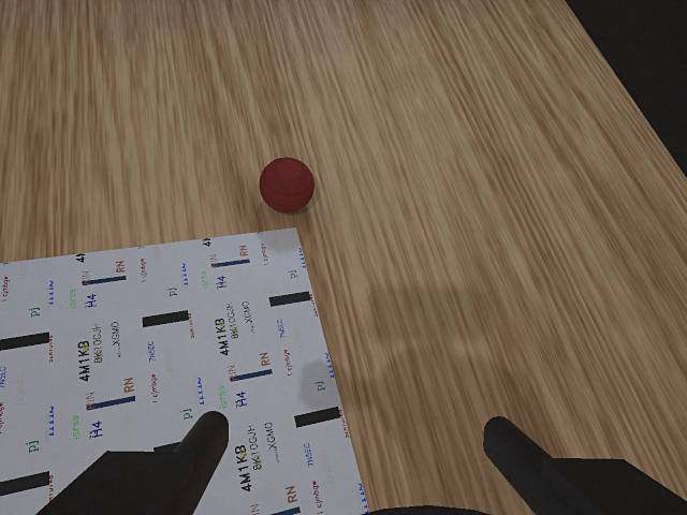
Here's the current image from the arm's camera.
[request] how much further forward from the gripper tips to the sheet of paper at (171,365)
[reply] 18.1cm
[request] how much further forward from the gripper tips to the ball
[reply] 22.1cm
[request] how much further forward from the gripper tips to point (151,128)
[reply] 27.9cm
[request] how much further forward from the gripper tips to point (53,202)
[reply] 23.0cm
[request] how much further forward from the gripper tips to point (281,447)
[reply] 16.5cm
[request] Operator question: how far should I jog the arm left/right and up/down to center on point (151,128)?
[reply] left: 15.4cm / up: 16.5cm
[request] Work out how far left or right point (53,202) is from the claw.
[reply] left: 21.0cm
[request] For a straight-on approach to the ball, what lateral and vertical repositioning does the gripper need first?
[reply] left: 3.7cm / up: 11.0cm
